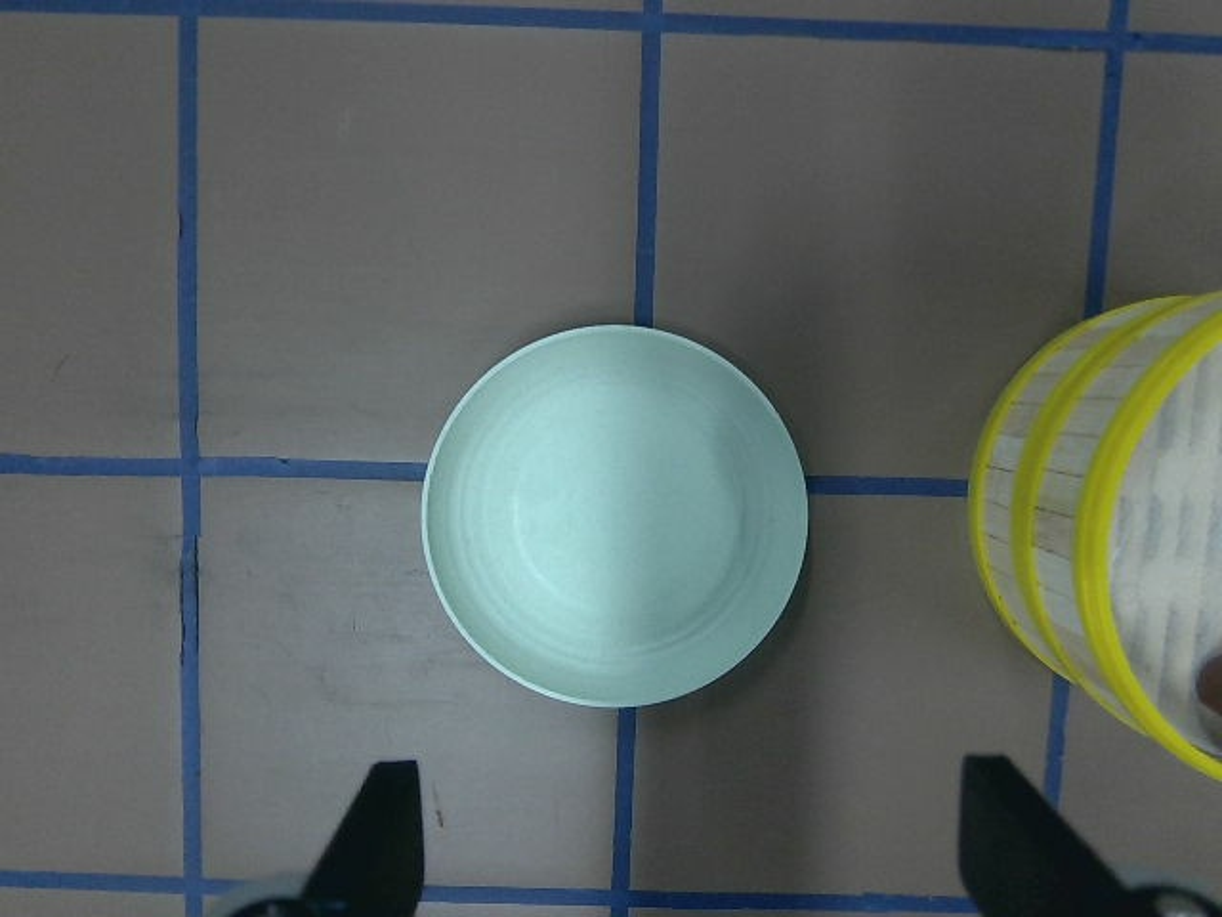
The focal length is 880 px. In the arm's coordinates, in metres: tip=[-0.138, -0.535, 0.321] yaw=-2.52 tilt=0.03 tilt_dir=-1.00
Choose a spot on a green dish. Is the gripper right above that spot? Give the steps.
Green dish: pixel (613, 516)
Spot straight below the gripper: (638, 522)
Gap right in the picture ≈ -0.013 m
Gap up in the picture ≈ 0.004 m
Picture right, in the arm's axes = (cos(yaw), sin(yaw)) = (cos(-2.52), sin(-2.52)) = (-0.813, -0.582)
Picture up, in the arm's axes = (-sin(yaw), cos(yaw)) = (0.582, -0.813)
Move = gap right × picture right + gap up × picture up = -0.013 × (-0.813, -0.582) + 0.004 × (0.582, -0.813) = (0.013, 0.004) m
Target = tip + move = (-0.138, -0.535) + (0.013, 0.004) = (-0.125, -0.531) m
Length of the move = √(0.013² + 0.004²) = 0.014 m
Lined up (within 0.02 m)? 0.014 < 0.02, so yes
